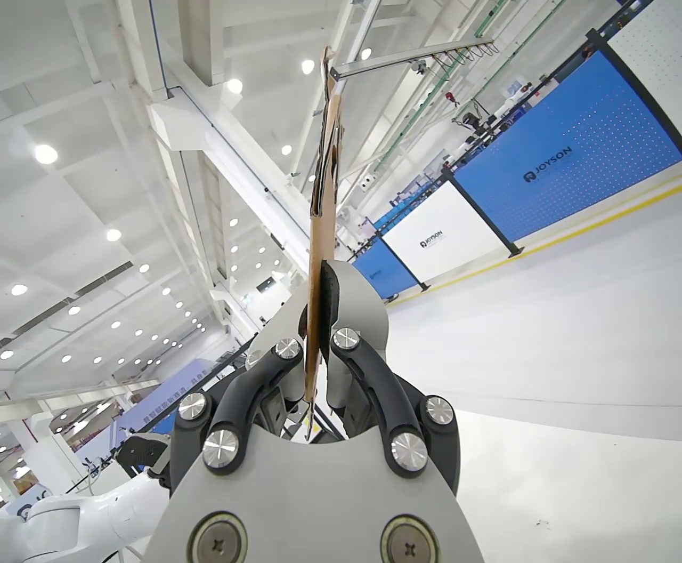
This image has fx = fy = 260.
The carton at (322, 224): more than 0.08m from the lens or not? Yes
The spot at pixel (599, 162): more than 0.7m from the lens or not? Yes
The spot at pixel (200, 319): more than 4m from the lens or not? Yes
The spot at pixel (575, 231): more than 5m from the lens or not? No
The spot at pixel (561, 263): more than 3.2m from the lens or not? No
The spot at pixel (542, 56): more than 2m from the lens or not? Yes
